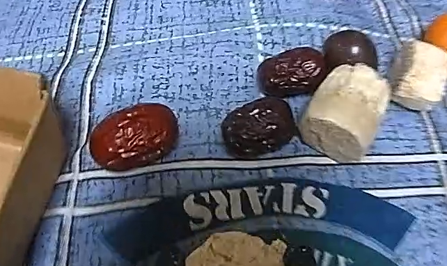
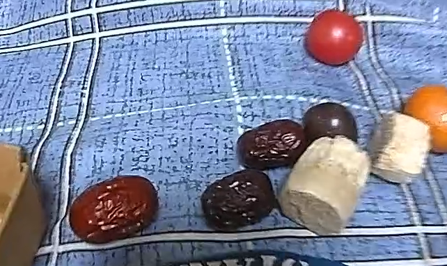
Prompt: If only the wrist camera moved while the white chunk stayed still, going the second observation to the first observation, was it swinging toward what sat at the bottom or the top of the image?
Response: the bottom

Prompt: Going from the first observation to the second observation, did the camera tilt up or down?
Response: up

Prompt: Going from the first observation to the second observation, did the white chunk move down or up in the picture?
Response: down

